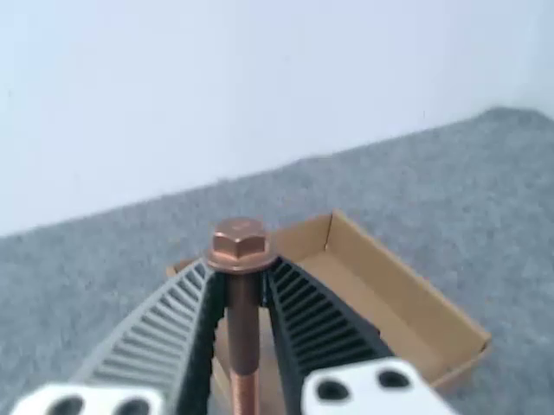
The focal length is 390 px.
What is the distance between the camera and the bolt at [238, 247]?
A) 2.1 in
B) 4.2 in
B

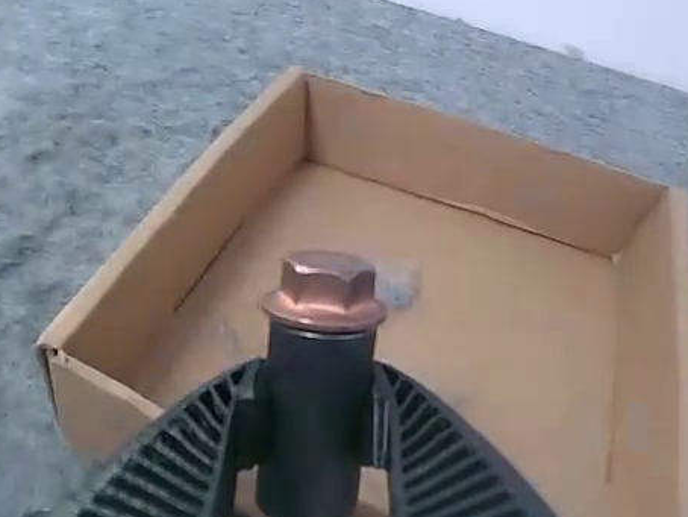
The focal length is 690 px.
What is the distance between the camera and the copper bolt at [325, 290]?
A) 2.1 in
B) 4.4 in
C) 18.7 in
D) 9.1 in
B

